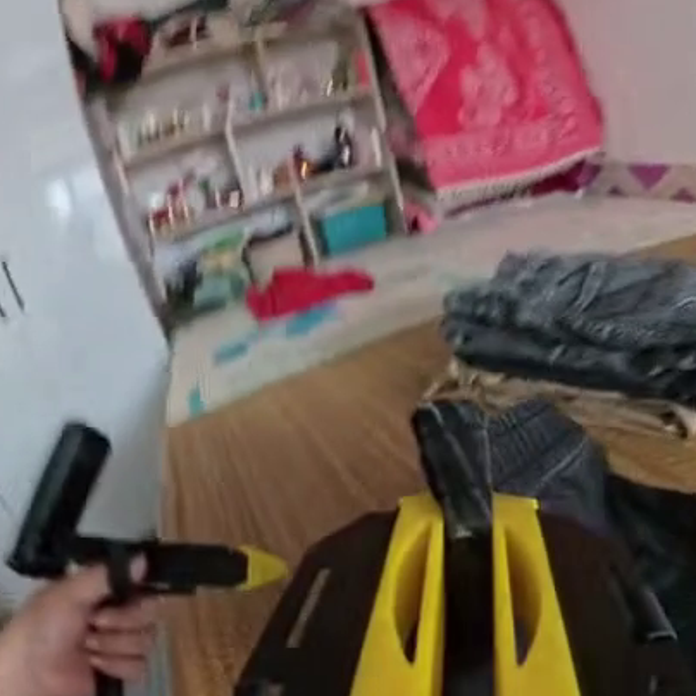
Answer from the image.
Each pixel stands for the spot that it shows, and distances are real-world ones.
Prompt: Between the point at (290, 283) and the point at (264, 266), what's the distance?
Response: Around 76.4cm

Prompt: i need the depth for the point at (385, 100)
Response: Around 260.1cm

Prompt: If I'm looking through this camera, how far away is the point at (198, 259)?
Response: Around 273.4cm

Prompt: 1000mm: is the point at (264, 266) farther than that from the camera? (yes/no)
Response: Yes

